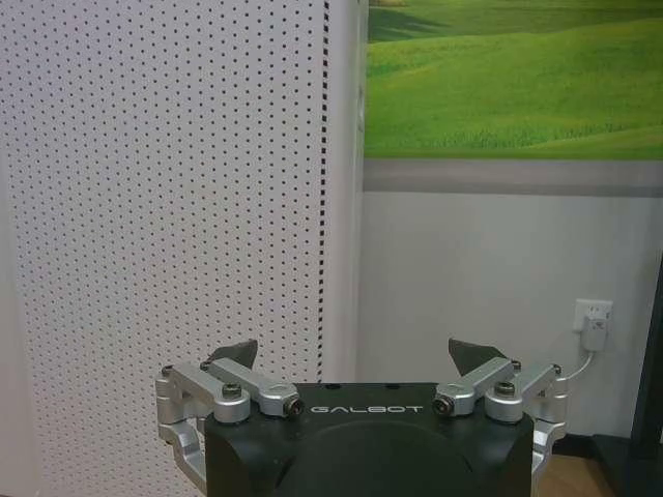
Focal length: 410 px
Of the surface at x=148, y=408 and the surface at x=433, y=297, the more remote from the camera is the surface at x=433, y=297.
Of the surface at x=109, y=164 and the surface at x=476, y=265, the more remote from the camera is the surface at x=476, y=265.
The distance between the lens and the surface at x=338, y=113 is 21.4 inches.
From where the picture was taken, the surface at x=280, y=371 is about 24.0 inches away.
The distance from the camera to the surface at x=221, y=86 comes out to 21.6 inches.
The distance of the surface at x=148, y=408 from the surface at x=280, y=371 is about 9.5 inches.
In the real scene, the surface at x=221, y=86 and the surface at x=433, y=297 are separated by 30.4 inches, point to point.
